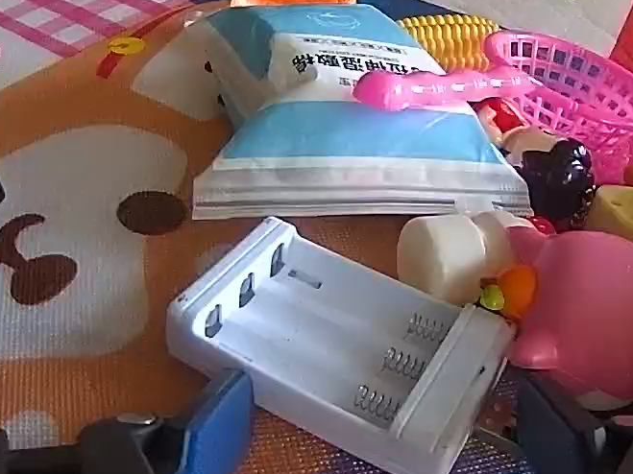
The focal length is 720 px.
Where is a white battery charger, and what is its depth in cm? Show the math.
Pixel: (345, 344)
Opposite edges: (202, 275), (478, 412)
Apparent size = √((478 - 202)² + (412 - 275)²) = 308 px
Real size ≈ 7.7 cm
Distance = focal length · real size / apparent size = 720 · 7.7 / 308 = 18.0 cm
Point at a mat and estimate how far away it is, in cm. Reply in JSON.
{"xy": [37, 296], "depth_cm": 18.3}
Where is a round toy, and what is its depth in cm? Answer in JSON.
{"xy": [595, 306], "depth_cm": 17.0}
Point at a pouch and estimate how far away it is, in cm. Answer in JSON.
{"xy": [345, 133], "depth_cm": 21.0}
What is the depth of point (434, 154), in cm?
21.8
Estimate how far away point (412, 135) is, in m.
0.218
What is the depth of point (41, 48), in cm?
29.7
